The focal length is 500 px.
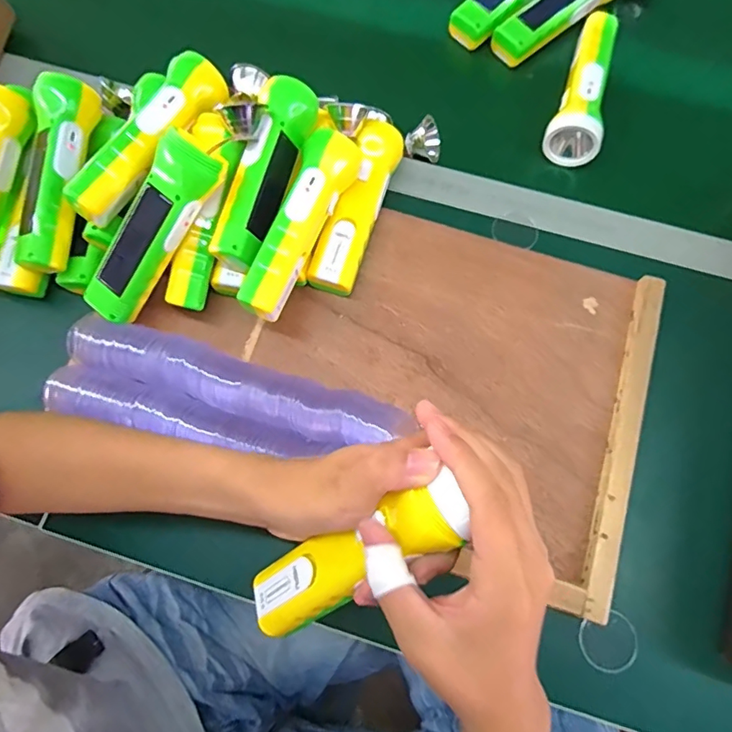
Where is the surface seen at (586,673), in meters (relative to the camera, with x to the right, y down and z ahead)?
(0.169, 0.235, 0.383)

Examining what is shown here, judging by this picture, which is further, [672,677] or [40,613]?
[40,613]

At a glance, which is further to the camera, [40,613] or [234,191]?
[40,613]

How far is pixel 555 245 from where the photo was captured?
48.5 cm

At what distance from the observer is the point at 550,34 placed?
545 mm

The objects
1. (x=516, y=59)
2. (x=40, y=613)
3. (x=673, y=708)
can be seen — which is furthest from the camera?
(x=516, y=59)

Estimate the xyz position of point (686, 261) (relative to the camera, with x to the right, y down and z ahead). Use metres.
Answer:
(0.307, -0.100, 0.480)

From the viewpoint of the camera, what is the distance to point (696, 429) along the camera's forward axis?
1.432 feet

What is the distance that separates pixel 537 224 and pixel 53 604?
1.931 feet

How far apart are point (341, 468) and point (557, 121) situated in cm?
41.4

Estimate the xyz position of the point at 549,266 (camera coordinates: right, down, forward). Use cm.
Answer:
(17.6, -9.5, 47.9)

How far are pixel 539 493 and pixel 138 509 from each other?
309 millimetres

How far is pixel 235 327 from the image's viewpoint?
1.491ft

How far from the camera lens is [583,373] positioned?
0.445 meters

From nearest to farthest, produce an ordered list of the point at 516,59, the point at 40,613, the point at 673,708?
the point at 673,708 → the point at 40,613 → the point at 516,59

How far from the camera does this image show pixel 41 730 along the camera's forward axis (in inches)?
10.41

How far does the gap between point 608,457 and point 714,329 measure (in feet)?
0.575

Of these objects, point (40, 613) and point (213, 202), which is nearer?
point (213, 202)

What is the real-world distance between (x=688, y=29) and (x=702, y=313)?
396 millimetres

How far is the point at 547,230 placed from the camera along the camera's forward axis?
0.486 meters

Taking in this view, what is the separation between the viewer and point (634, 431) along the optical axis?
411 millimetres

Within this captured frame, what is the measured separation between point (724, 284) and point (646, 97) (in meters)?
0.263

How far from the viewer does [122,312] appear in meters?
0.418
